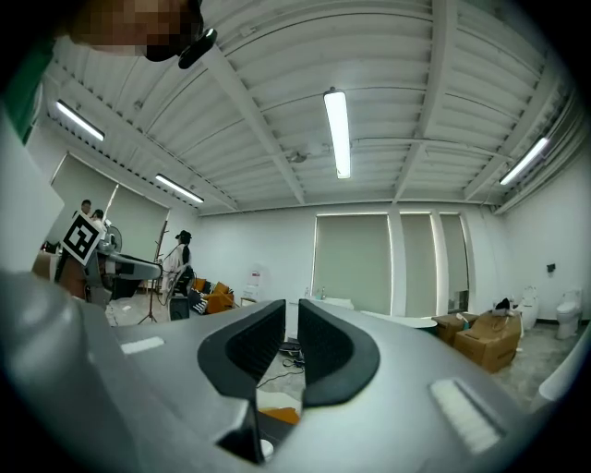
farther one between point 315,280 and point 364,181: Point 315,280.
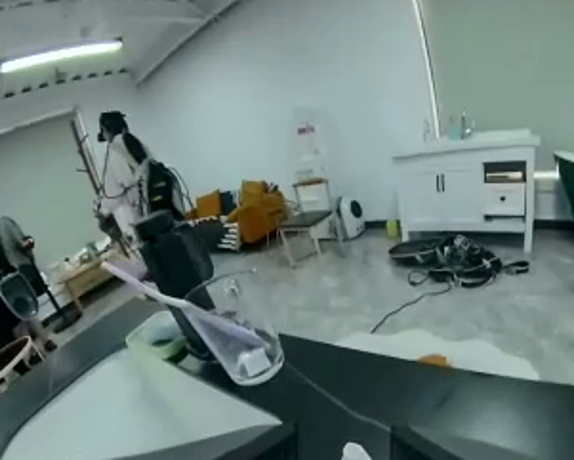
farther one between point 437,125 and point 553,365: Point 437,125.
